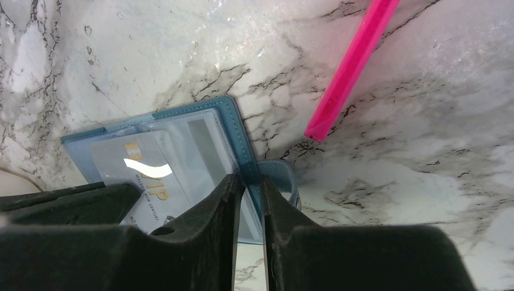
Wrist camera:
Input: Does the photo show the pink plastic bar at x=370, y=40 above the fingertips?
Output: yes
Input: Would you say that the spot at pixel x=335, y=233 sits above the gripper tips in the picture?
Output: no
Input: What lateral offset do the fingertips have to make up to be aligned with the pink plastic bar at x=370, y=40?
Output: right by 3.9 cm
